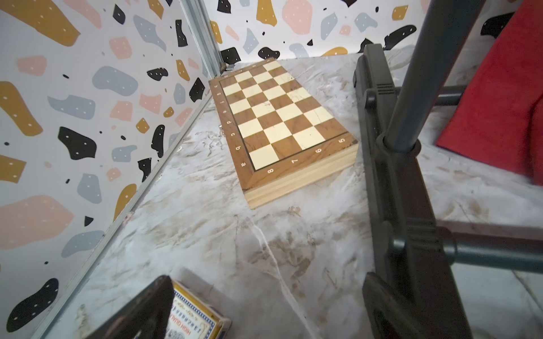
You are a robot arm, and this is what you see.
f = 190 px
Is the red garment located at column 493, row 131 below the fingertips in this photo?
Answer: no
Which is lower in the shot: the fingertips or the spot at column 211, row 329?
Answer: the spot at column 211, row 329
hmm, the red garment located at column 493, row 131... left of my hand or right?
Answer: right
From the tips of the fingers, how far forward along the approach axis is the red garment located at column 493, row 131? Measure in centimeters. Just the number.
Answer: 11.8
